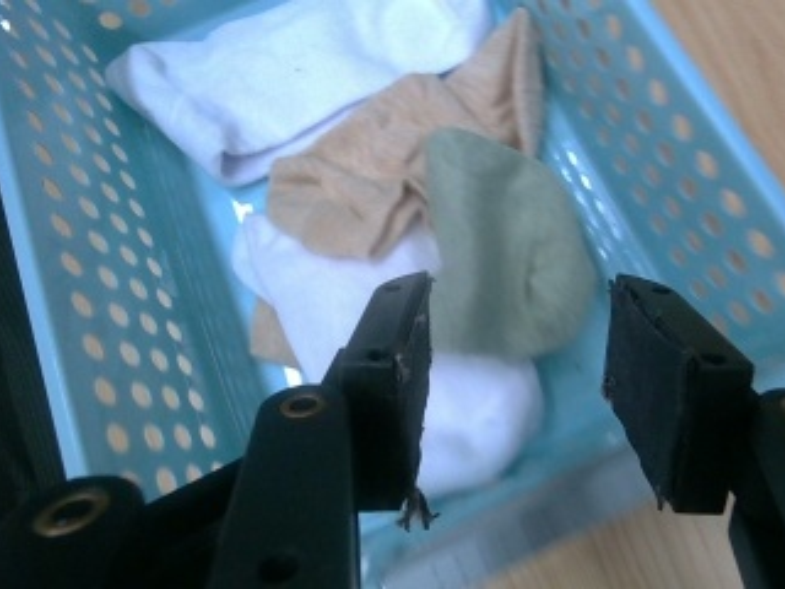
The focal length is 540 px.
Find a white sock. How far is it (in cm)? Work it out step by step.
Pixel: (246, 92)
Edge pixels: (155, 124), (486, 29)
Size in pixels = √((486 - 155)² + (124 - 29)²) = 344 px
Real size ≈ 16.0 cm
Distance = focal length × real size / size in pixels = 540 × 16.0 / 344 = 25.1 cm
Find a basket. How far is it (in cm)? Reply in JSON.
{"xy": [123, 219], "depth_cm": 21.3}
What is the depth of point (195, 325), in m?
0.227
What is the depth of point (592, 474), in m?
0.133
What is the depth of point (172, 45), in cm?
26.2
